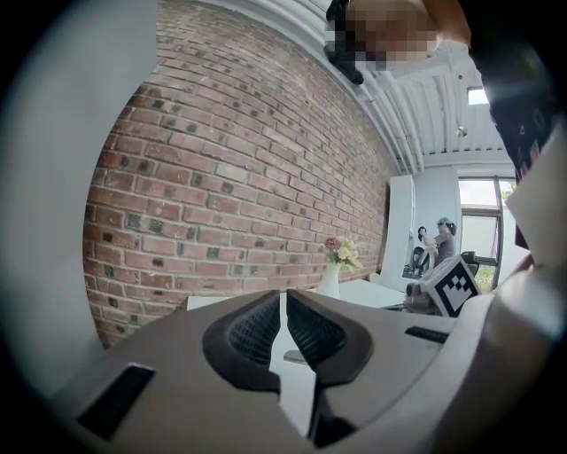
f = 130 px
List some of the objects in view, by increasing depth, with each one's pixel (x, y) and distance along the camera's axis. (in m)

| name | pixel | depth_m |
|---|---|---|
| flower bouquet | [339, 251] | 0.463 |
| white vase | [329, 286] | 0.514 |
| white cabinet | [400, 237] | 1.240 |

